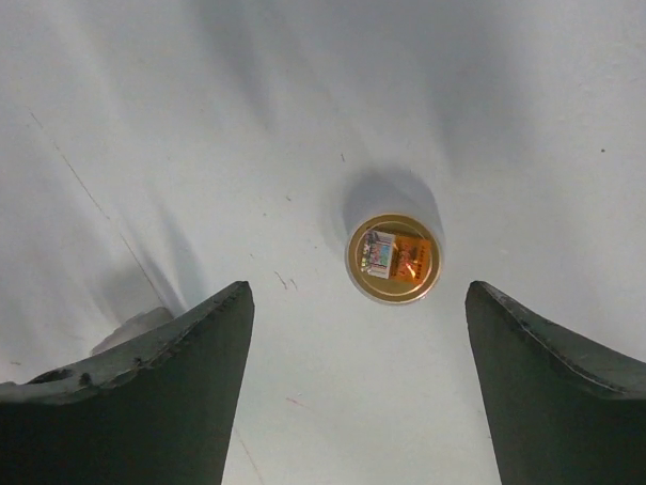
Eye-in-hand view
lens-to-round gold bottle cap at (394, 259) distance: 17.6 centimeters
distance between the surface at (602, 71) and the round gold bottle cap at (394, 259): 9.9 centimeters
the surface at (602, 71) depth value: 15.0 centimeters
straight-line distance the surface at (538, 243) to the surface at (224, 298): 12.0 centimeters
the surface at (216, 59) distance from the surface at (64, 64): 8.0 centimeters
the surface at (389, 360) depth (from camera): 20.5 centimeters
